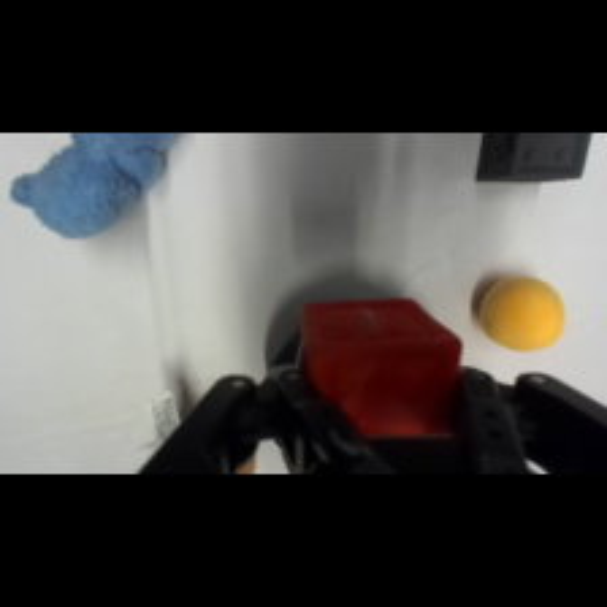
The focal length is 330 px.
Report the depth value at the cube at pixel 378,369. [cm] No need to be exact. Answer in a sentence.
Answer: It's about 13 centimeters away.
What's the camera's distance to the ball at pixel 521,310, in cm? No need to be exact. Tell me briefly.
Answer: Looks like 28 centimeters.
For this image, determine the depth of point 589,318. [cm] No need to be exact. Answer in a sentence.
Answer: The camera is 33 centimeters from point 589,318.
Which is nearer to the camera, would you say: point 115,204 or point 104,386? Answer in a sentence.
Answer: I'd say point 115,204.
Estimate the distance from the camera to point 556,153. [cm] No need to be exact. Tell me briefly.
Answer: About 25 centimeters.
